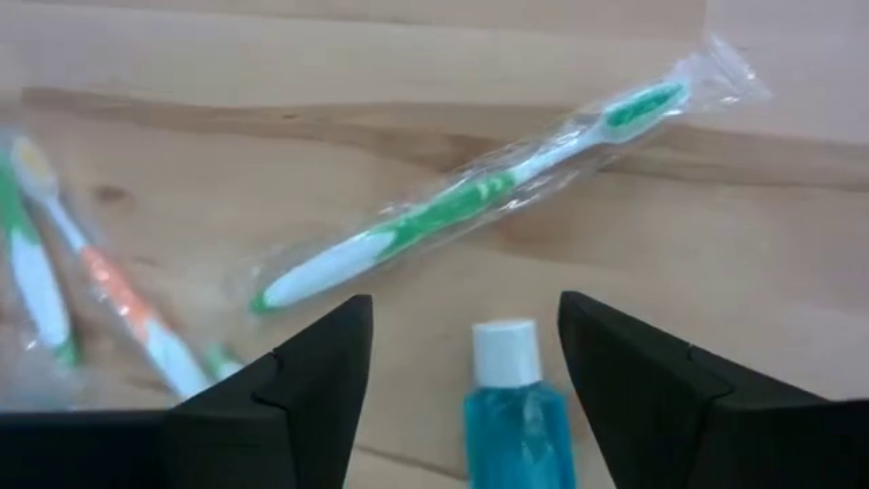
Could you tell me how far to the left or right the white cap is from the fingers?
right 15 mm
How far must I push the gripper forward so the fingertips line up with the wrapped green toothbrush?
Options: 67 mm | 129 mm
67 mm
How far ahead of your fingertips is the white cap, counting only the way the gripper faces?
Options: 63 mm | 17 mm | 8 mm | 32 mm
32 mm
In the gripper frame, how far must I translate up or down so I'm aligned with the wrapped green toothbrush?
up 9 mm
